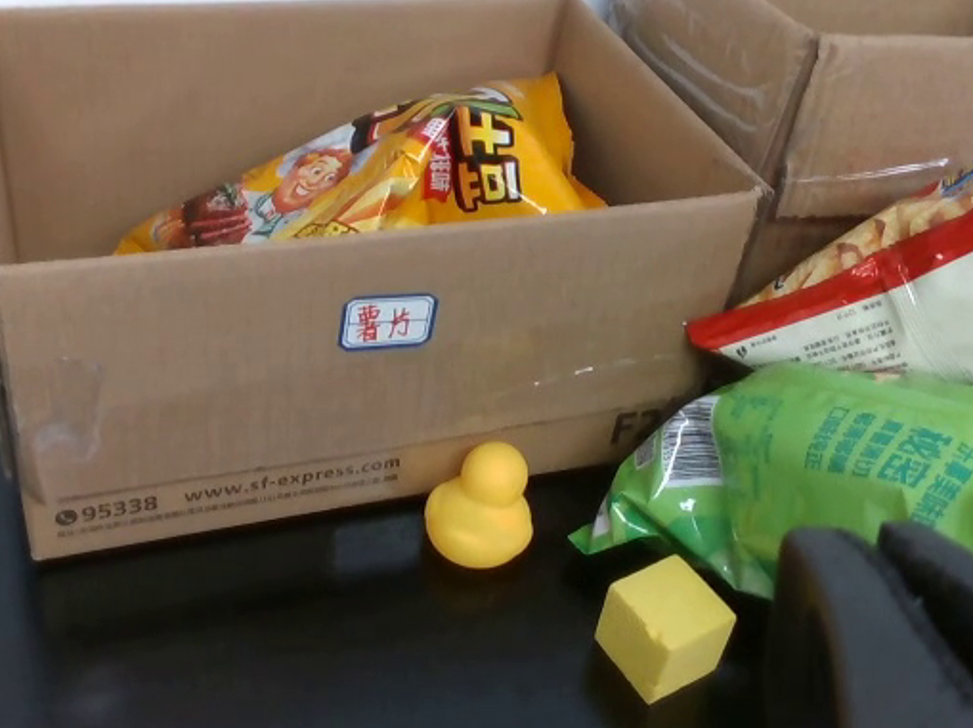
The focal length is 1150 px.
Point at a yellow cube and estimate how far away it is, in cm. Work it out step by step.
Location: (662, 623)
Opposite edges: (624, 577), (704, 677)
Size in pixels = √((704 - 624)² + (677 - 577)²) = 128 px
Actual size ≈ 5.1 cm
Distance = focal length · actual size / size in pixels = 1150 · 5.1 / 128 = 45.8 cm
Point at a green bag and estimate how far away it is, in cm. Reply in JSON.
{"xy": [842, 465], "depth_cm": 43.0}
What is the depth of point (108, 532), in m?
0.485
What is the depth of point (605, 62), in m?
0.609
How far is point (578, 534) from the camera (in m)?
0.518
